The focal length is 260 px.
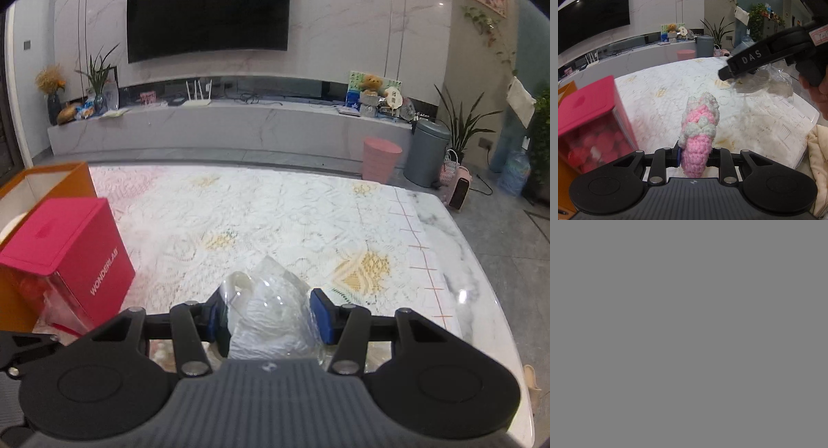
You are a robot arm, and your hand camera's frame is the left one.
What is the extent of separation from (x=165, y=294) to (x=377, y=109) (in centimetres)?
168.3

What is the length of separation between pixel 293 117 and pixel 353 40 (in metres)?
0.70

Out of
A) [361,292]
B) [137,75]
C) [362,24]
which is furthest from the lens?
[137,75]

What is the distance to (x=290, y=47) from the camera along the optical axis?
4.466ft

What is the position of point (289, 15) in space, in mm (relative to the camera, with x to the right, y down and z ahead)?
(106, -1385, 1212)

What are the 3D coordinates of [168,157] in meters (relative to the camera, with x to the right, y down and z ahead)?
(-0.682, -0.489, 1.541)

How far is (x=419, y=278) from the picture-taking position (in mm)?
311

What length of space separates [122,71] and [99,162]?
76.8cm

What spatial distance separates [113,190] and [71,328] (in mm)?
330

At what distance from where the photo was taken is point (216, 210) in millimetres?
413

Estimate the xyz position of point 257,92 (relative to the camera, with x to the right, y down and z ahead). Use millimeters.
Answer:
(-112, -975, 1611)

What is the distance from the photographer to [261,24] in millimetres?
1205

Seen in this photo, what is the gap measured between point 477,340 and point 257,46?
67.87 inches

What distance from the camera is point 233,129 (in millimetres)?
1544

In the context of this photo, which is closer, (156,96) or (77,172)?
(77,172)

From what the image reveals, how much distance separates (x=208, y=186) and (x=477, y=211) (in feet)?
5.17

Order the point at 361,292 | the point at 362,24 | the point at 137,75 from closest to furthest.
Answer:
1. the point at 361,292
2. the point at 362,24
3. the point at 137,75

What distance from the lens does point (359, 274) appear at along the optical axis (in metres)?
0.32

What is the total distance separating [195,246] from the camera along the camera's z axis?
34.8cm

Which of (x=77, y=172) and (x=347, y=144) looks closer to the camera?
(x=77, y=172)

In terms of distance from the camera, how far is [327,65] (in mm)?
1414

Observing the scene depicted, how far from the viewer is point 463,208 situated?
4.060ft
